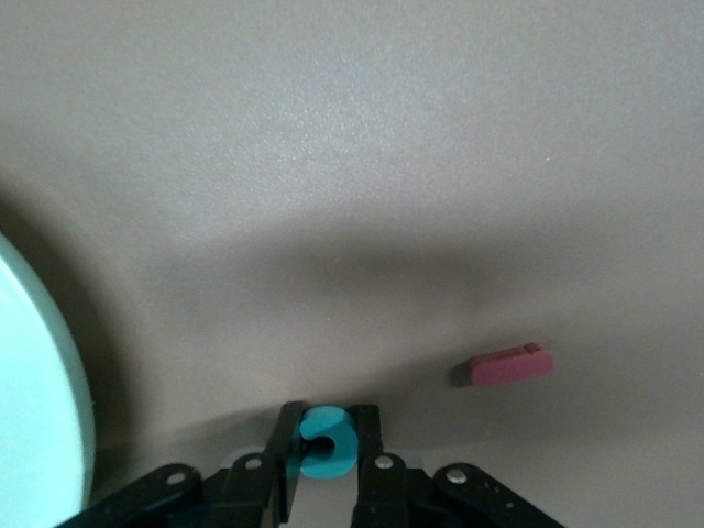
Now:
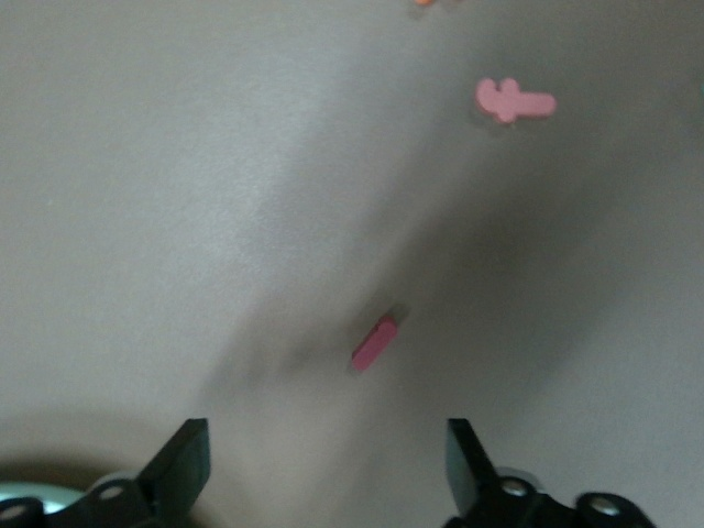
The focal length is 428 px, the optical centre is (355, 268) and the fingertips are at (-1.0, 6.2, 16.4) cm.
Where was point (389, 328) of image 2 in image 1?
[548, 360]
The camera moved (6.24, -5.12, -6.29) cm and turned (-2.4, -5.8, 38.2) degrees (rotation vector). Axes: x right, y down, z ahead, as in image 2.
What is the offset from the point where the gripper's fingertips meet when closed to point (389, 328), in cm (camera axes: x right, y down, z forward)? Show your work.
In image 1: (548, 360)
Lens distortion: small
With the camera's turn undone = (548, 360) rotated by (2.4, 5.8, -38.2) degrees = (611, 187)
Shift in x = 611 - 389 = 222 px
Pixels from centre = 611 - 355 = 256 px
Depth = (focal length * move right - pixels from centre * move ahead) / shift = (428 * 6.24 - 256 * (-6.29)) / 222 = (2670.72 - (-1610.24)) / 222 = 4280.96 / 222 = 19.3 cm
Right of the camera = (x - centre x) * depth / focal length = (389 - 355) * 19.3 / 428 = 1.5 cm
Down from the camera = (y - centre y) * depth / focal length = (328 - 268) * 19.3 / 428 = 2.7 cm
Offset = (right, down, depth) - fingertips = (1.5, 2.7, 19.3) - (-1.0, 6.2, 16.4) = (2.5, -3.5, 2.9) cm
Between the fingers? no
